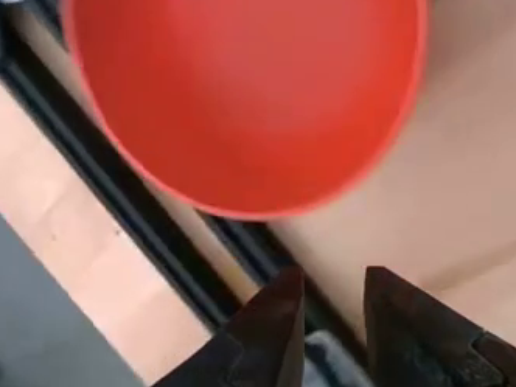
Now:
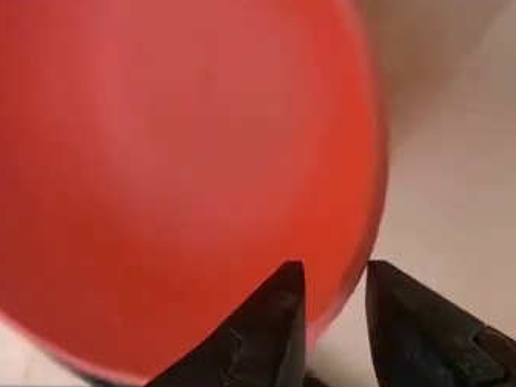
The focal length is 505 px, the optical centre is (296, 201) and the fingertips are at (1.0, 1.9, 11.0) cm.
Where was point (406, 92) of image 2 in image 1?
[431, 66]
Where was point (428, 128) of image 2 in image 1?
[435, 97]
